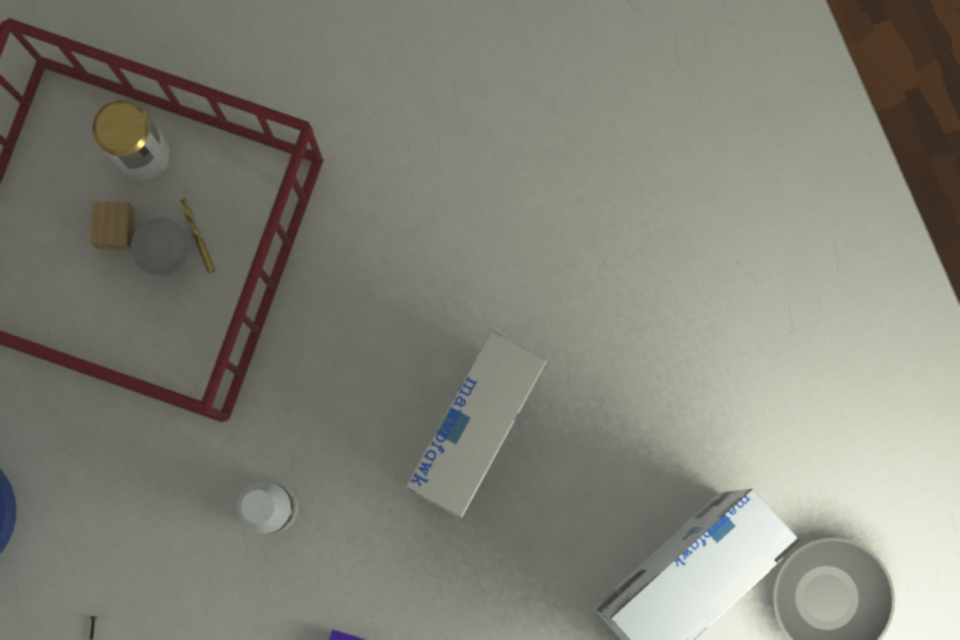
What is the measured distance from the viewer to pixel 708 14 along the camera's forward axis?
75.52 inches

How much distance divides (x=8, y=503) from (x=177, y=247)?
0.963 feet

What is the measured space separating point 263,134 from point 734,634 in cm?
67.4

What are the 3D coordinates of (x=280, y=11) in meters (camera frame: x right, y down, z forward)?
(-0.200, -0.310, 1.912)

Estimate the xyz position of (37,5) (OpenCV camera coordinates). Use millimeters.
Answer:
(-444, -315, 1910)

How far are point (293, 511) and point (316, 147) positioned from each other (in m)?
0.348

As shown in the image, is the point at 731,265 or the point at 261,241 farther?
the point at 731,265

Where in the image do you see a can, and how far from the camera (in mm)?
(131, 140), 1760 mm

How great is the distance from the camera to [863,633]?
183.4 centimetres

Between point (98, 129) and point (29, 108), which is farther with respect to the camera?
point (29, 108)

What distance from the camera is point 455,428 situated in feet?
5.419

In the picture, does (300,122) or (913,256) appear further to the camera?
(913,256)

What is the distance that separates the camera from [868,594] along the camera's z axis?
184.6 cm

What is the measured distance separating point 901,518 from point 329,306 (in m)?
0.599

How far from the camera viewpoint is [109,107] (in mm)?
1763

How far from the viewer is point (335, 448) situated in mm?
1866

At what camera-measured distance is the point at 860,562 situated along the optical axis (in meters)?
1.841

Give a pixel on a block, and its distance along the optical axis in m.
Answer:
(112, 225), 1.849 m

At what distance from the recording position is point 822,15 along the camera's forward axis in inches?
75.57
